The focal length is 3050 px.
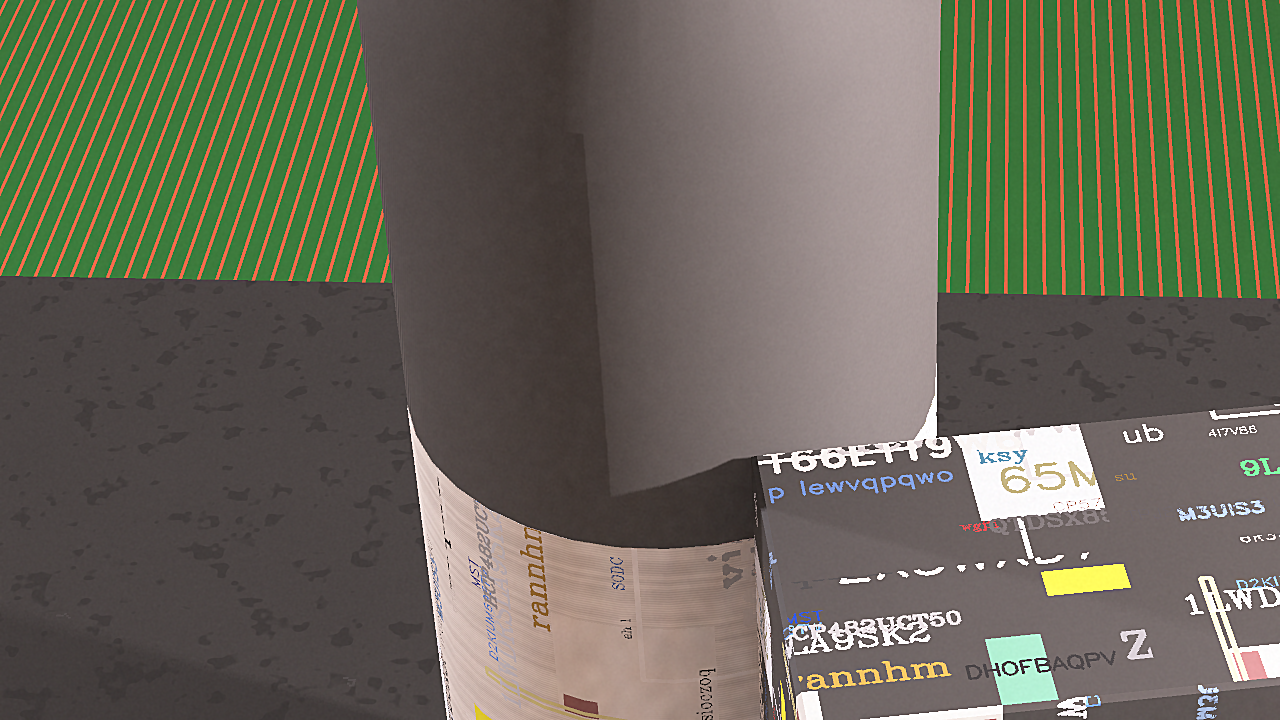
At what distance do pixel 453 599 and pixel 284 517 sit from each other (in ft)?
0.714

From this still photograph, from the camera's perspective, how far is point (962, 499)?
451 millimetres

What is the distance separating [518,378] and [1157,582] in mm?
100

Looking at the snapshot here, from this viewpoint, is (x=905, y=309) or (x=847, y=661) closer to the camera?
(x=847, y=661)

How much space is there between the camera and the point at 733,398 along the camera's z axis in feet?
1.495

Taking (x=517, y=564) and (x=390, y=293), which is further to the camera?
(x=390, y=293)

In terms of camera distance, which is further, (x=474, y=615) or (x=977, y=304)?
(x=977, y=304)

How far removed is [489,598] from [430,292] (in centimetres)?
5.9

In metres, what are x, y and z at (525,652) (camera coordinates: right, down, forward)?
(-0.019, 0.048, 0.497)

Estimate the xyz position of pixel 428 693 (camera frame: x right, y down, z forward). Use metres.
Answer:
(-0.047, 0.073, 0.671)

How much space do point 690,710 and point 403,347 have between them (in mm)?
75

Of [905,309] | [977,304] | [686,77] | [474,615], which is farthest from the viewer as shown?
[977,304]

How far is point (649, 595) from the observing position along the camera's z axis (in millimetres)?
479

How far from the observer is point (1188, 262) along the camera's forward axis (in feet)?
6.840

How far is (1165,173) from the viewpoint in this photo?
216.8cm

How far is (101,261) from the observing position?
2150 millimetres

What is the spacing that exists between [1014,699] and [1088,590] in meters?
0.025

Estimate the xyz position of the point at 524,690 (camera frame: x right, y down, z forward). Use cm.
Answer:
(-1.9, 5.5, 50.4)

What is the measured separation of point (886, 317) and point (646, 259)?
0.152 feet

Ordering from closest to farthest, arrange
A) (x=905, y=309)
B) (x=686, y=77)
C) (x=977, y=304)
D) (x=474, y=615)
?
(x=686, y=77)
(x=905, y=309)
(x=474, y=615)
(x=977, y=304)

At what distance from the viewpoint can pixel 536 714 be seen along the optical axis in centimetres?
50.5

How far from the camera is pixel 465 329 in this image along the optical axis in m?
0.460

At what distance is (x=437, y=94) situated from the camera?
0.435 m
